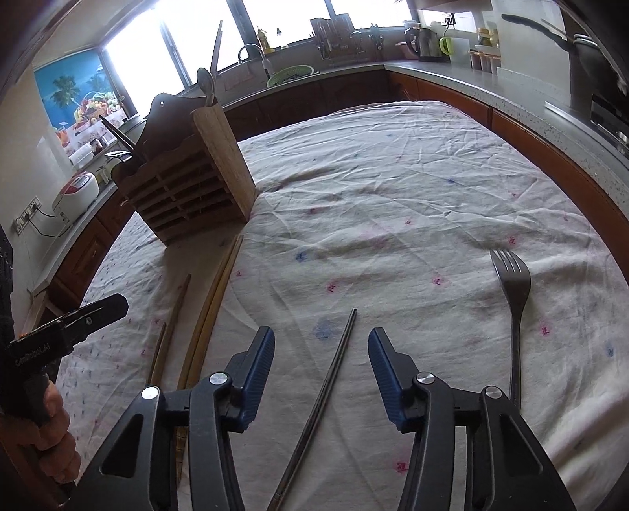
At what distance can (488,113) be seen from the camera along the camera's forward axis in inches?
12.96

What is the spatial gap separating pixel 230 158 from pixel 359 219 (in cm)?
15.4

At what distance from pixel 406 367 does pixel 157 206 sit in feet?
0.985

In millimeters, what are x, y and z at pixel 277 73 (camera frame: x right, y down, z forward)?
(-272, -1278, 1173)

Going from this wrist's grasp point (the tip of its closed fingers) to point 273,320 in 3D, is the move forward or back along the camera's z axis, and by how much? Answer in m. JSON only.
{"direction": "forward", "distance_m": 0.039}

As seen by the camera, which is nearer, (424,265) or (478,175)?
(424,265)

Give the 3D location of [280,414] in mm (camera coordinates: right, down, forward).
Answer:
(-23, 85, 124)

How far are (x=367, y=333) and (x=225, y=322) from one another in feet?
0.357

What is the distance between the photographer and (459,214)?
0.598ft

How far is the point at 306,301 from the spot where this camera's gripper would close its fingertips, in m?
0.046

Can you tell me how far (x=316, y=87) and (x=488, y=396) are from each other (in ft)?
4.517

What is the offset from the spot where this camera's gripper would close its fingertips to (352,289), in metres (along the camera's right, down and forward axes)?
(0.022, -0.023, 0.038)

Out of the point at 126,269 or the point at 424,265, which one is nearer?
the point at 424,265

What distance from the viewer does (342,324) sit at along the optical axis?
15.2cm

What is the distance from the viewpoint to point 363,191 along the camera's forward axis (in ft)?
0.775

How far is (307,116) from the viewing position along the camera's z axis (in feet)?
3.741

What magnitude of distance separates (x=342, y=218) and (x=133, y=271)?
11.95 inches

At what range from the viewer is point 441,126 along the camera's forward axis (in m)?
0.307

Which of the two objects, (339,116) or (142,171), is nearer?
(142,171)

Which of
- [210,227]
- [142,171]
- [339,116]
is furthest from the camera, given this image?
[339,116]

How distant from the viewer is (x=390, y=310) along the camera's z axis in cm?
14.9

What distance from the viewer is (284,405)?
0.127 m

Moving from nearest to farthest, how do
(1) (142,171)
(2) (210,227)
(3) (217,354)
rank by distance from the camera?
(3) (217,354) < (1) (142,171) < (2) (210,227)

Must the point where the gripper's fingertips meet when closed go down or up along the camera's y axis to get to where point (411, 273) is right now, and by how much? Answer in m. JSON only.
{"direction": "up", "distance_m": 0.034}

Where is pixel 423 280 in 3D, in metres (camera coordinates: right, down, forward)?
(0.071, 0.007, 0.156)

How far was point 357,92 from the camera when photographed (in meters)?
1.015

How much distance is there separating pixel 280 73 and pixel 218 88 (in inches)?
22.17
